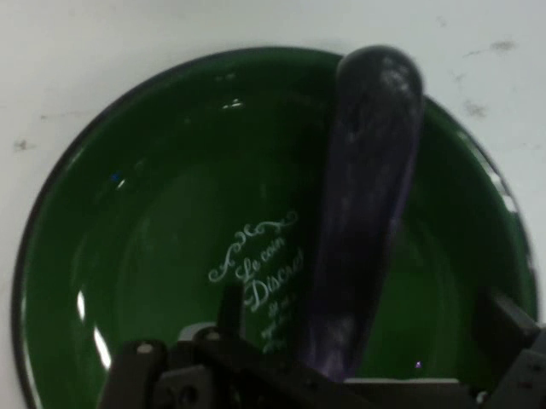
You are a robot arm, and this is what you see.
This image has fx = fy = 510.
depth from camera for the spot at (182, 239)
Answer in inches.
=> about 10.2 inches
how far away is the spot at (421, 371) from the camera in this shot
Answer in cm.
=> about 24.9 centimeters
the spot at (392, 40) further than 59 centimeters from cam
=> no
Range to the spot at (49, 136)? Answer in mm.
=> about 282 millimeters
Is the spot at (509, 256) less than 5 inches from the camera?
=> no
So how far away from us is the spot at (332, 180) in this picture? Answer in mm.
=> about 221 millimeters
